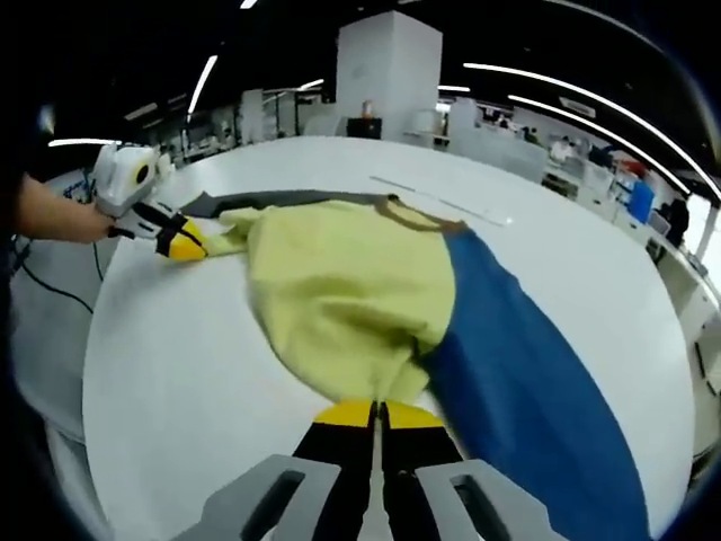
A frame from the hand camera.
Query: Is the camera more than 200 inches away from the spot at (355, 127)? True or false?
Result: false
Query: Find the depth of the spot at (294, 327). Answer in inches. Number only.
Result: 5.9
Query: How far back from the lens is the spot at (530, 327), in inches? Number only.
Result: 6.3
